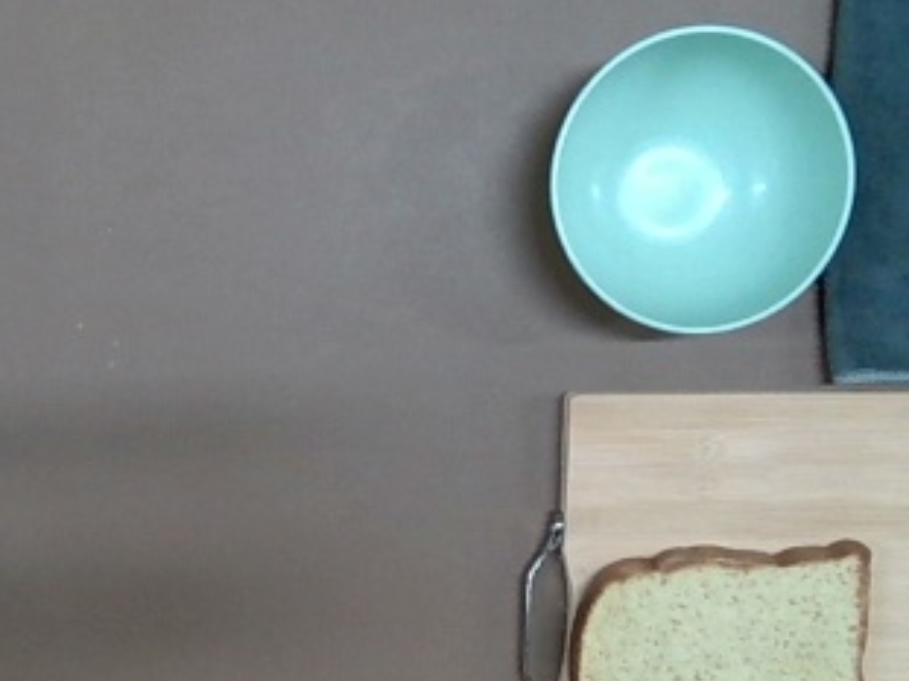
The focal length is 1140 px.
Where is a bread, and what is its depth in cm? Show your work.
Location: (717, 656)
Edges: (574, 652), (863, 658)
Apparent size = √((863 - 574)² + (658 - 652)²) = 289 px
Real size ≈ 14.3 cm
Depth = focal length · real size / apparent size = 1140 · 14.3 / 289 = 56.4 cm
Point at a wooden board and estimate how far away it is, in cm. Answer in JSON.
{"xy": [819, 466], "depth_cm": 55.2}
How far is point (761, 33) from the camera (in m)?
0.54
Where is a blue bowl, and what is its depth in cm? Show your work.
Location: (702, 165)
Edges: (702, 27), (702, 331)
Apparent size = 331 - 27 = 304 px
Real size ≈ 13.4 cm
Depth = focal length · real size / apparent size = 1140 · 13.4 / 304 = 50.2 cm
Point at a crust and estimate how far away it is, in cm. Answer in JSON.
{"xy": [846, 548], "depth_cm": 55.1}
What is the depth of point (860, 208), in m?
0.54
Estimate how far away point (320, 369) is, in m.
0.56
